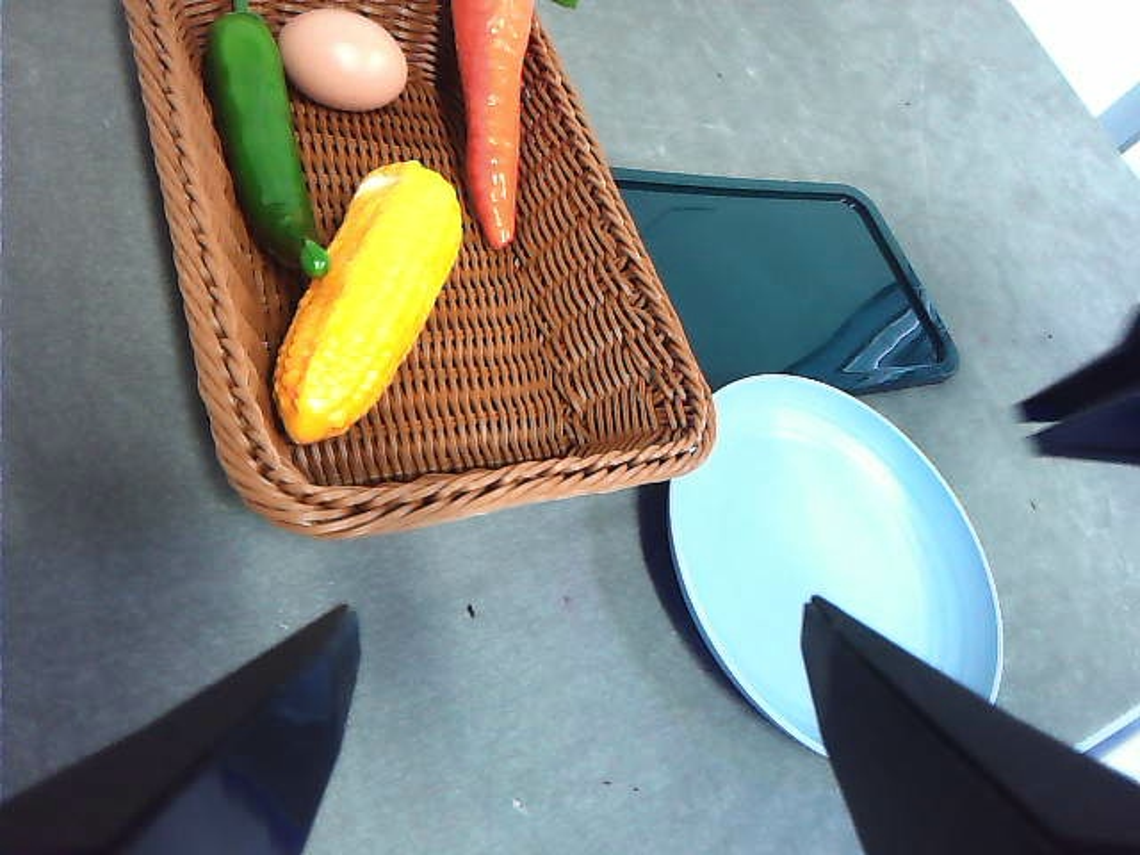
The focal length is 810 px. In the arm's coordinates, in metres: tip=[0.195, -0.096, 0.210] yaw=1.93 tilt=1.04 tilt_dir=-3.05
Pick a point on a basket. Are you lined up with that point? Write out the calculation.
Basket: pixel (535, 341)
Where the gripper would land if lowered vertically: (349, 836)
Offset right in the picture: about 0.049 m
Offset up in the picture: about 0.216 m
Picture right, in the arm's axes = (cos(yaw), sin(yaw)) = (cos(1.93), sin(1.93)) = (-0.352, 0.936)
Picture up, in the arm's axes = (-sin(yaw), cos(yaw)) = (-0.936, -0.352)
Move = offset right * picture right + offset up * picture up = 0.049 * (-0.352, 0.936) + 0.216 * (-0.936, -0.352) = (-0.219, -0.030) m
Goal = tip + move = (0.195, -0.096) + (-0.219, -0.030) = (-0.024, -0.126) m
Length of the move = sqrt((-0.219)^2 + (-0.030)^2) = 0.221 m
Lined up (within 0.02 m)? 0.221 >= 0.02, so no
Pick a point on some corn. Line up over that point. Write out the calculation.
Corn: pixel (371, 294)
Where the gripper would land if lowered vertically: (349, 836)
Offset right in the picture: about -0.034 m (as if seen from straight overhead; perspective puts the point's pixel right of the landing spot)
Offset up in the picture: about 0.170 m
Picture right, in the arm's axes = (cos(yaw), sin(yaw)) = (cos(1.93), sin(1.93)) = (-0.352, 0.936)
Picture up, in the arm's axes = (-sin(yaw), cos(yaw)) = (-0.936, -0.352)
Move = offset right * picture right + offset up * picture up = -0.034 * (-0.352, 0.936) + 0.170 * (-0.936, -0.352) = (-0.147, -0.092) m
Goal = tip + move = (0.195, -0.096) + (-0.147, -0.092) = (0.048, -0.188) m
Length of the move = sqrt((-0.147)^2 + (-0.092)^2) = 0.173 m
Already lined up (within 0.02 m)? 0.173 >= 0.02, so no
